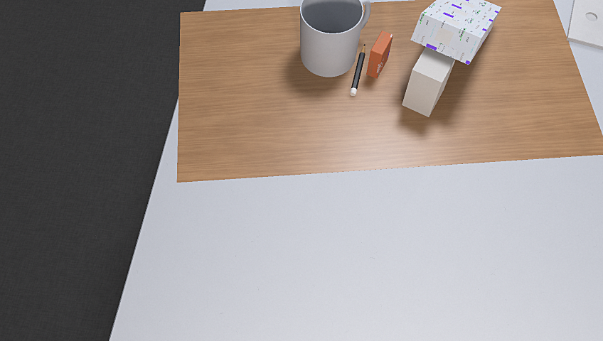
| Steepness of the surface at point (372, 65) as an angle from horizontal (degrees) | 90 |
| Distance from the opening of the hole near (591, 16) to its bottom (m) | 0.004 |
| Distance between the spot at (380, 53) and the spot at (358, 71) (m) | 0.063 |
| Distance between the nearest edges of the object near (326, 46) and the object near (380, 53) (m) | 0.027 |
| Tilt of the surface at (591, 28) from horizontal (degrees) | 0 |
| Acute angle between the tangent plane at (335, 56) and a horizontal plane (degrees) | 89 |
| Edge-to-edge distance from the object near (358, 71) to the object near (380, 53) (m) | 0.009 |
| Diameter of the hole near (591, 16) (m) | 0.021 |
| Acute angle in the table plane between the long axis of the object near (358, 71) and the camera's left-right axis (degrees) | 77 |
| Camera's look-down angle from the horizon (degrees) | 63 |
